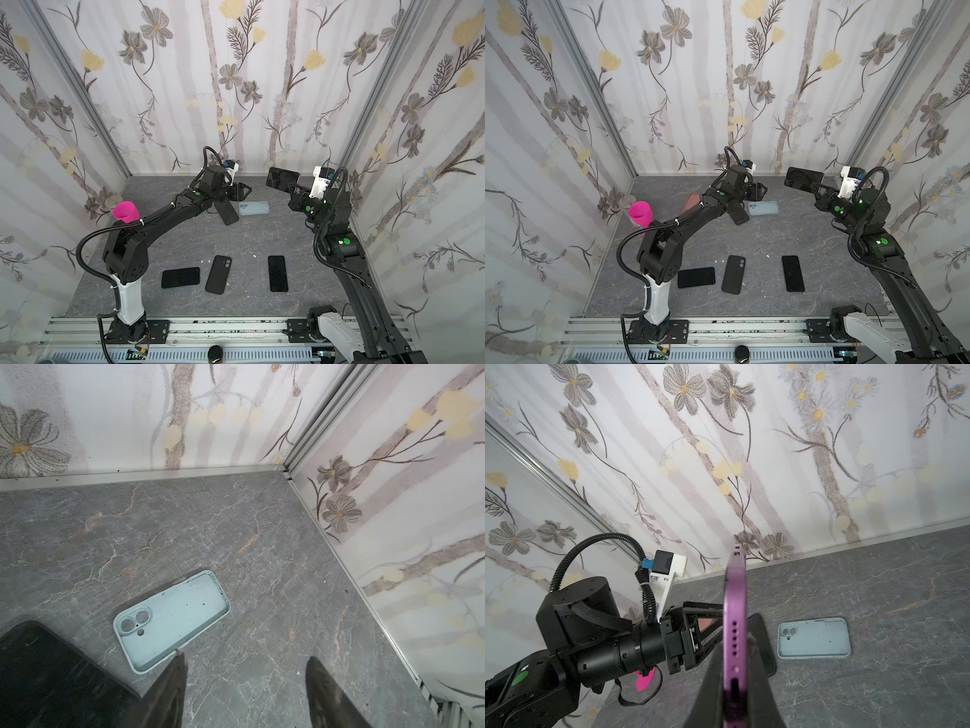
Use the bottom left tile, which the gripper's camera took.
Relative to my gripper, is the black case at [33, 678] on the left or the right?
left
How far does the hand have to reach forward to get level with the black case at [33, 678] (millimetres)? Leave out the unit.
67
